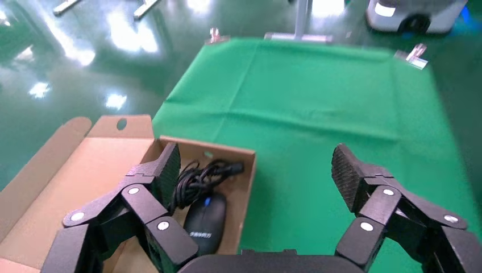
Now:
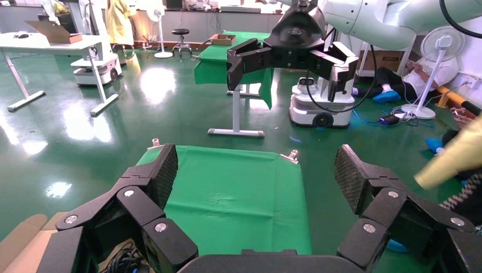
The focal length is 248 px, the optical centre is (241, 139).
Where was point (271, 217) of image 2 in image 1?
[396, 142]
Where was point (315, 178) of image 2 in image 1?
hidden
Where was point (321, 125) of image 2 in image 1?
[409, 32]
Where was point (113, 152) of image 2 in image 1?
[161, 61]
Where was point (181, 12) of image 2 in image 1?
out of view
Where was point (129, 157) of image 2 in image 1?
[178, 66]
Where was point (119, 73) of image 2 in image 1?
out of view
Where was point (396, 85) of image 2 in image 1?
out of view
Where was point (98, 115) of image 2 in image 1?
[141, 19]
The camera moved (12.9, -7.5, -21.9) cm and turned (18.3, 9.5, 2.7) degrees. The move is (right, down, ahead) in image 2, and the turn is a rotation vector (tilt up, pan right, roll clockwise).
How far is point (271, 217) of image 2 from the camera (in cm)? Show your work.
Match in image 1: (396, 142)
Lens distortion: small
Without the rotation = (396, 142) rotated by (-18.3, -9.5, -2.7) degrees = (351, 214)
Shift in x = 351 - 271 = 80 px
Pixels from centre = 351 - 241 = 110 px
Depth = (focal length * move right - pixels from centre * move ahead) / shift = (248 * 12.9 - 110 * (-21.9)) / 80 = (3199.2 - (-2409)) / 80 = 5608.2 / 80 = 70.1 cm
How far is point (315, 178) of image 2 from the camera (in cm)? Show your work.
Match in image 1: hidden, so can't triangulate
Depth by eye ≈ 191.4 cm
